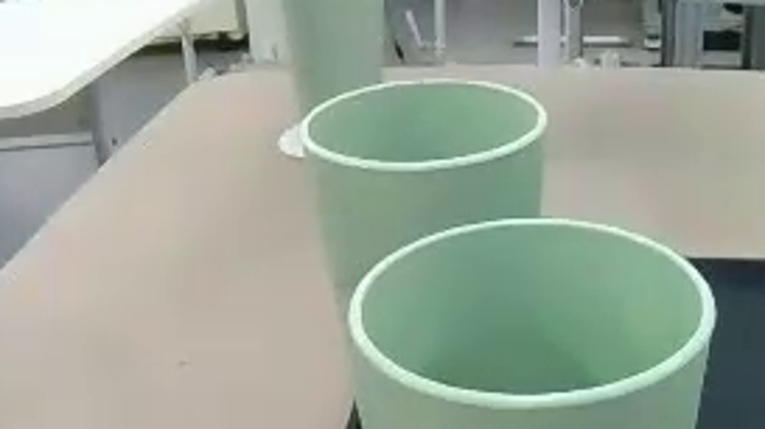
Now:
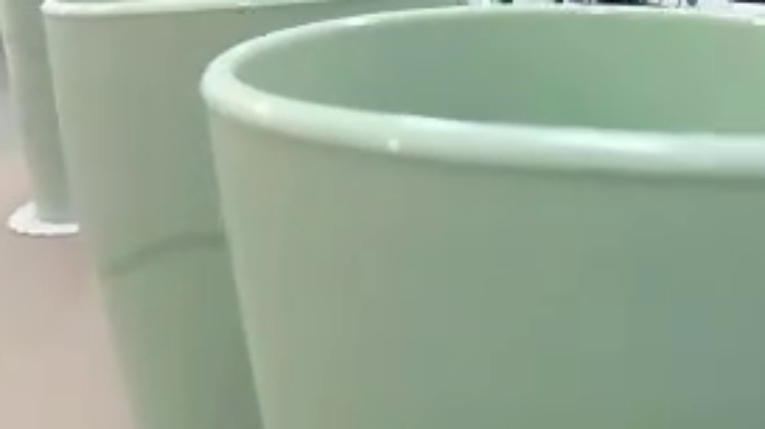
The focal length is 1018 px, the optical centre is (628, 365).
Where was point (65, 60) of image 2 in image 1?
[311, 181]
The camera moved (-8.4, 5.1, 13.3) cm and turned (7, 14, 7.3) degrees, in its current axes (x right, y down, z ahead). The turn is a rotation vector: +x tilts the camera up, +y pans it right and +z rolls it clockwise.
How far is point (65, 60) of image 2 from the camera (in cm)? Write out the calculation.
Same point in image 1: (311, 181)
Lens distortion: too large to triangulate
Estimated depth ≈ 15.9 cm
